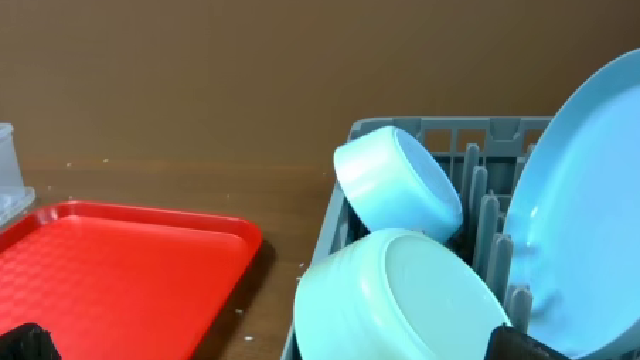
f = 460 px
**From this vantage point, how far off is pixel (377, 308)? A rough figure will do.**
About 204 mm

**What's the depth of pixel (47, 160) in this frame? A rough figure will do.**
About 714 mm

**What's the z-distance of pixel (561, 159) from the camera? A rough figure will do.**
About 355 mm

**how much deeper in the frame is pixel (489, 9) than pixel (400, 308)
A rough figure will do.**
About 324 mm

**distance camera pixel (507, 217)
A rough figure will do.**
About 375 mm

**Tell me the distance from the viewpoint to pixel (493, 319). A rough figure will do.**
About 243 mm

